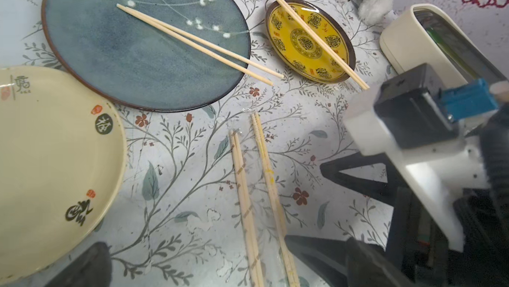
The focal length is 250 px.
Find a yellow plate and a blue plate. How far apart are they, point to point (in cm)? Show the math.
Yellow plate: pixel (11, 142), depth ≈ 18.8 cm
Blue plate: pixel (137, 66), depth ≈ 24.7 cm
Gap in the image plane ≈ 9.6 cm
Depth gap = 24.7 − 18.8 = 5.9 cm
Total distance = √(gap in the image plane² + depth gap²) = √(9.6² + 5.9²) = 11.3 cm
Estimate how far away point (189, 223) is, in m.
0.21
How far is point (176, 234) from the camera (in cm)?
20.0
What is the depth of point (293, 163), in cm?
26.8
